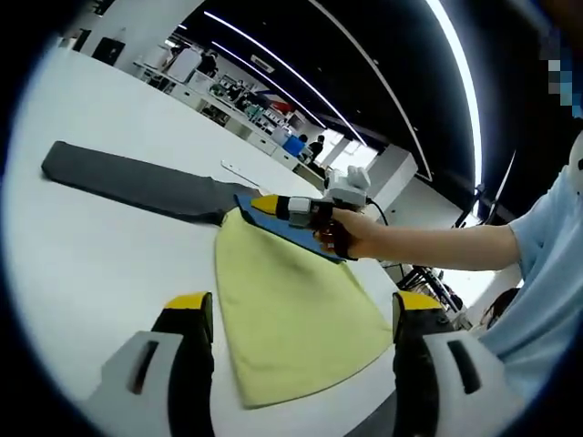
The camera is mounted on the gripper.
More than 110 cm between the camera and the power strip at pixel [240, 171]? no
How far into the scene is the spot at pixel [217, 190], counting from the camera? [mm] Around 332 mm.
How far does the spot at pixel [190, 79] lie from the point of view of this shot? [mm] Maybe 1493 mm.
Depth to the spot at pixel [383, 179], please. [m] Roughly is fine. Maybe 4.20 m.
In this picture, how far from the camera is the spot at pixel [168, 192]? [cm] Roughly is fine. Looks like 23 cm.
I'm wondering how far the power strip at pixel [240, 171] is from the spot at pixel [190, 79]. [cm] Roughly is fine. Close to 200 cm.
